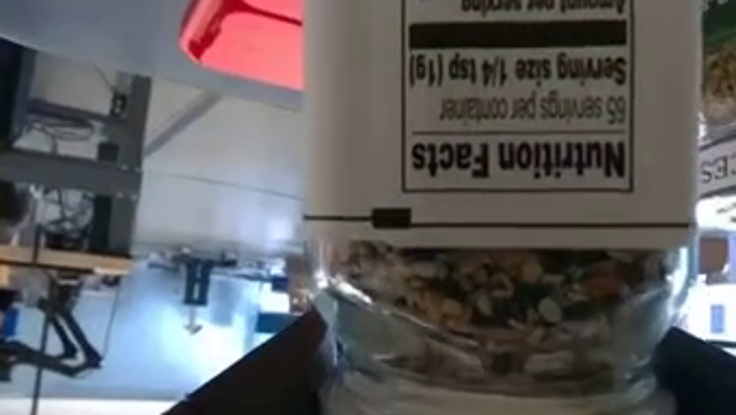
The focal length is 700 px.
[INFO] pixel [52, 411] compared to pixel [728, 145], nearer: pixel [728, 145]
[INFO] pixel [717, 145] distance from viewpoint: 13.9 cm
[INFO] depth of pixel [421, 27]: 7.5 cm
